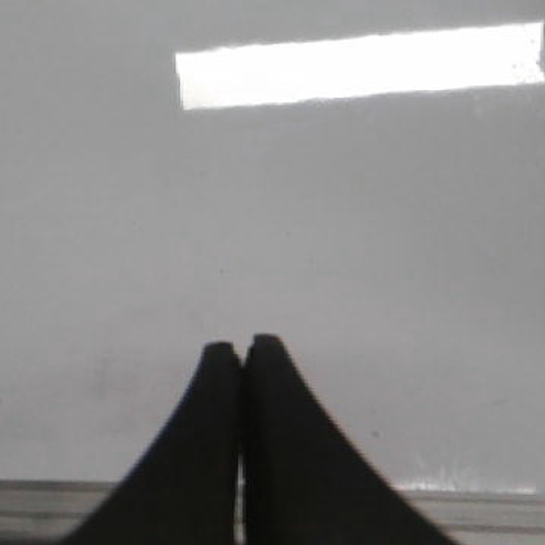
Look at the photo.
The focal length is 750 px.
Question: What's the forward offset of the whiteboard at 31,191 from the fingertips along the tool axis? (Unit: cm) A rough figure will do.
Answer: Approx. 17 cm

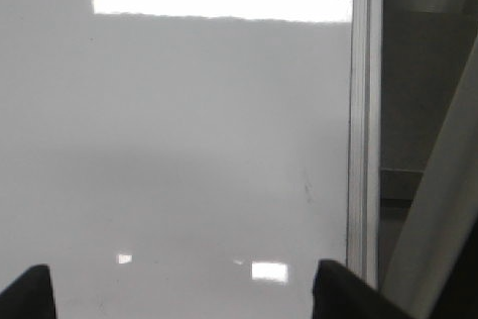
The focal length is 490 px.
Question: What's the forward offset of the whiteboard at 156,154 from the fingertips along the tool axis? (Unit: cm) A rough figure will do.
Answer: Approx. 21 cm

